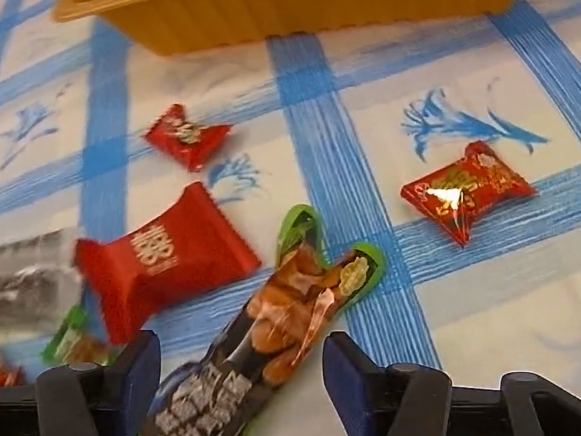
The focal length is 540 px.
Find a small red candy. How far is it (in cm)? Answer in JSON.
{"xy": [188, 135], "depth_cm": 25.4}
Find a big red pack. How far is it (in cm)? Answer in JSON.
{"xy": [163, 257], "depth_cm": 20.8}
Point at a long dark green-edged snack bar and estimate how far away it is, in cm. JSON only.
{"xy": [263, 354], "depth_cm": 17.5}
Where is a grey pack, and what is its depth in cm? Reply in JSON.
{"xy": [16, 282], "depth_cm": 23.3}
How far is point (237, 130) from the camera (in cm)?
26.8
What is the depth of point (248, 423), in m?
0.177
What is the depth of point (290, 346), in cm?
17.9
